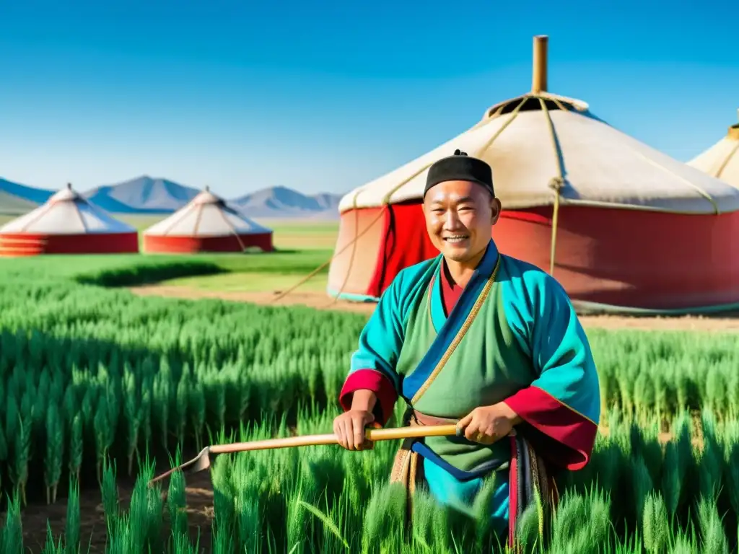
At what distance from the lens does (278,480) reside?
6.72ft

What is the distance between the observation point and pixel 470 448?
175 centimetres

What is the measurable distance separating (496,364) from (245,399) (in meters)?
2.12

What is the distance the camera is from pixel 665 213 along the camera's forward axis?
855 centimetres

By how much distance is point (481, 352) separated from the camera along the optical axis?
1.70 metres

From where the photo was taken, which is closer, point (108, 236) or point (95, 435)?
point (95, 435)

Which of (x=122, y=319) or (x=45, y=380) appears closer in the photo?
(x=45, y=380)

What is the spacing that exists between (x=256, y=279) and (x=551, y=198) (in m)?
8.26

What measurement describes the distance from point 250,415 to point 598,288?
5.98 m

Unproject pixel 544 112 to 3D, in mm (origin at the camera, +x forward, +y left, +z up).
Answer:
(9812, -2516, 2370)

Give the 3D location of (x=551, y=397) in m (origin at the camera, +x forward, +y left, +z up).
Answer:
(1.64, -0.43, -0.29)

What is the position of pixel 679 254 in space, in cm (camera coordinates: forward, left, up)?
(870, -395, 28)

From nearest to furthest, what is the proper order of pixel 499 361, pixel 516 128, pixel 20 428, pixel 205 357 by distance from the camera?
pixel 499 361, pixel 20 428, pixel 205 357, pixel 516 128

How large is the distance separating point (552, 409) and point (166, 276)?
15.7m

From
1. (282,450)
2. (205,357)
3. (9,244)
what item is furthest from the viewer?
(9,244)

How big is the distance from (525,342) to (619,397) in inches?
106

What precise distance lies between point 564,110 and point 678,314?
11.1 feet

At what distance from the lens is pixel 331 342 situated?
198 inches

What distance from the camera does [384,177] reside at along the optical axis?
394 inches

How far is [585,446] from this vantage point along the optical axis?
5.47 ft

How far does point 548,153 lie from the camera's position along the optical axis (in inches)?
355

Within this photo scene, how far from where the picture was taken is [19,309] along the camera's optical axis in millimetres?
7262

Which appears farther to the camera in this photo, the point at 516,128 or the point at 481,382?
the point at 516,128
